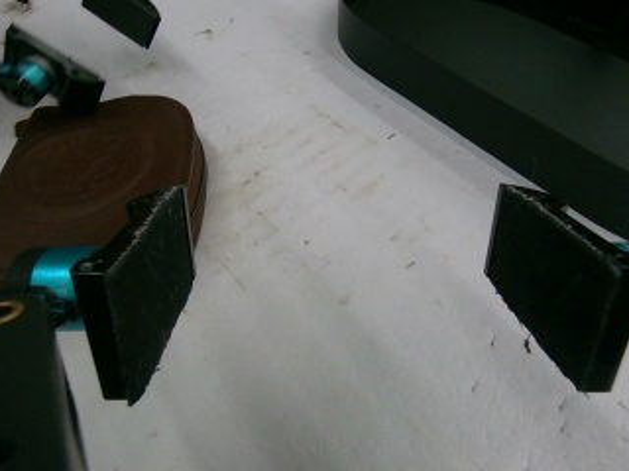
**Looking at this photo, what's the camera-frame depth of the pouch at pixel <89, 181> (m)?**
About 0.171 m.

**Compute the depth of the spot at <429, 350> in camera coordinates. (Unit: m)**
About 0.154 m.

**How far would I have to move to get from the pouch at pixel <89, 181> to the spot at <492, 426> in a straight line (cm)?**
About 17.4 cm.

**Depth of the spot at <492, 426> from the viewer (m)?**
About 0.138 m.

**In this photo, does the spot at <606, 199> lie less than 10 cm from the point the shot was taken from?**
No.

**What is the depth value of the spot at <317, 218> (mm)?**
About 191 mm.

